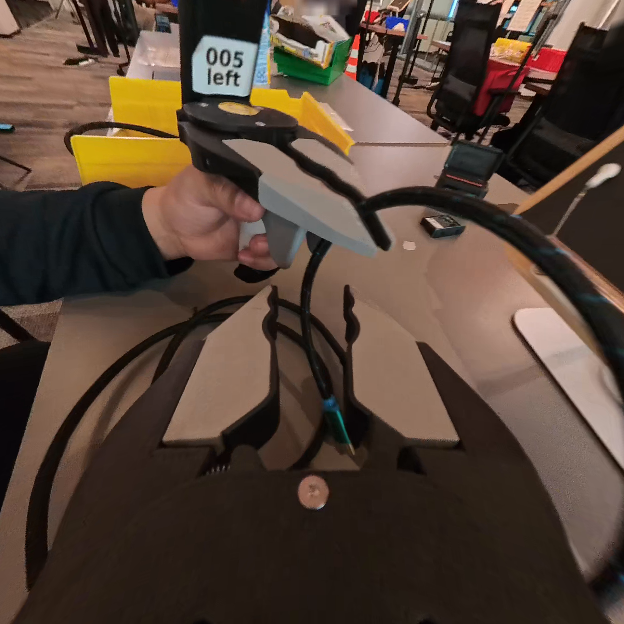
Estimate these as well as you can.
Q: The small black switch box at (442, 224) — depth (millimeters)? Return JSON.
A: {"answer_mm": 394}
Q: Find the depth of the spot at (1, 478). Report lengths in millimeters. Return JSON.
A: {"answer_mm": 241}
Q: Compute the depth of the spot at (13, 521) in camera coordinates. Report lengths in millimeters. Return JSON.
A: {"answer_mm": 150}
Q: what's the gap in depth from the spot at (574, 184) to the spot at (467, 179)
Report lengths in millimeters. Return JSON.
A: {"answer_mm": 183}
